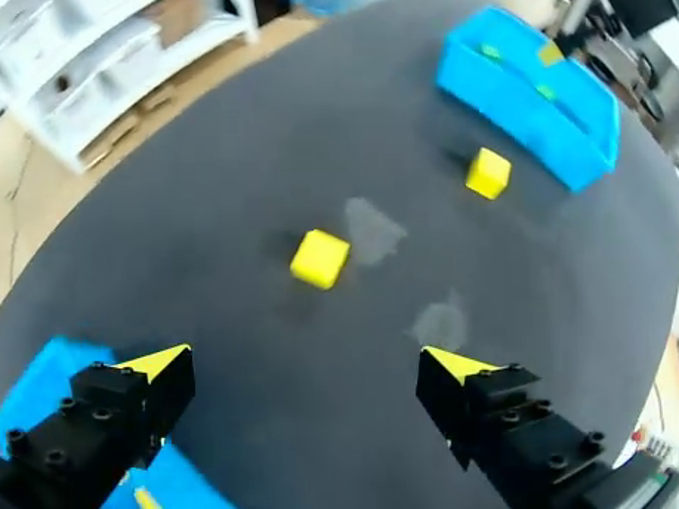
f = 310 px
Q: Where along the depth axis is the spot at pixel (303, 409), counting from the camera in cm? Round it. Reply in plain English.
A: The distance from the camera to the spot at pixel (303, 409) comes out to 22 cm.
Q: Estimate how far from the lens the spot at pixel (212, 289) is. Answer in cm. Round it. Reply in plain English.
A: The estimated depth of the spot at pixel (212, 289) from the camera is 24 cm.
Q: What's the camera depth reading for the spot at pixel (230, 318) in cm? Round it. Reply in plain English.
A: In camera coordinates, the spot at pixel (230, 318) has a depth of 24 cm.
